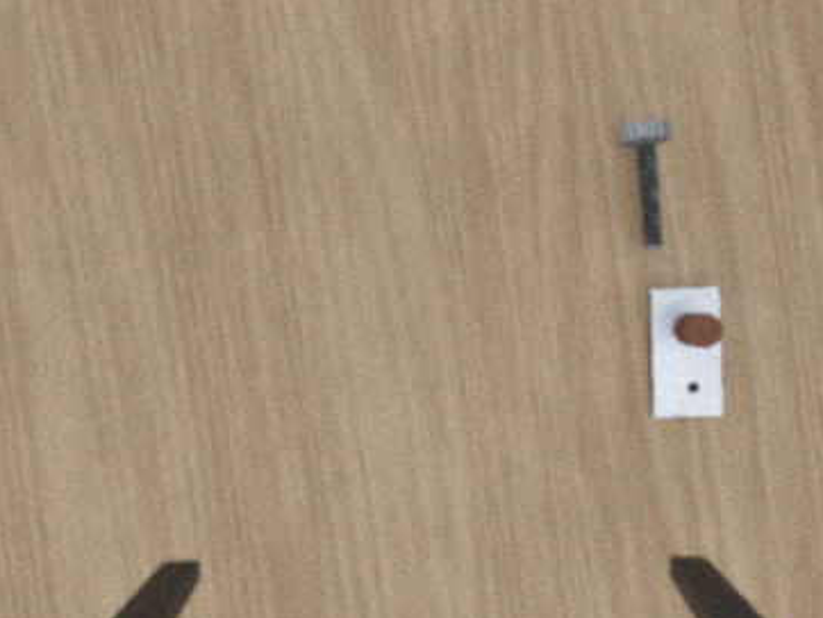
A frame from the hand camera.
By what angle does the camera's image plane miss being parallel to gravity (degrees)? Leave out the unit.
83
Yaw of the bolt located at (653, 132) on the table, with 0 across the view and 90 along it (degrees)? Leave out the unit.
85
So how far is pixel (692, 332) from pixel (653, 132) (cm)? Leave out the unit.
9.4
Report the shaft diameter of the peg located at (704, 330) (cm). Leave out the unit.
1.6
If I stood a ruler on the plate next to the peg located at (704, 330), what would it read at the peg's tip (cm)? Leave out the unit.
2.8
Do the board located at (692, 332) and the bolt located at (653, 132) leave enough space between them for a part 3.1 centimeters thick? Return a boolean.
false
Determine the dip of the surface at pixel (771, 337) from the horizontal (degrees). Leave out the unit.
0
